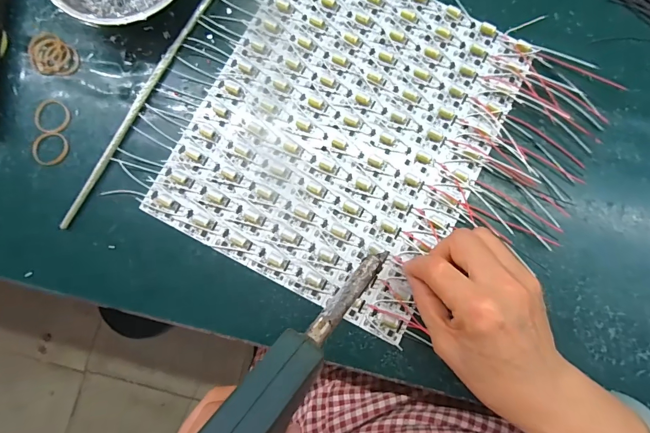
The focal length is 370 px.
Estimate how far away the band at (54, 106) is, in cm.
32.6
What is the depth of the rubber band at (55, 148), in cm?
32.1
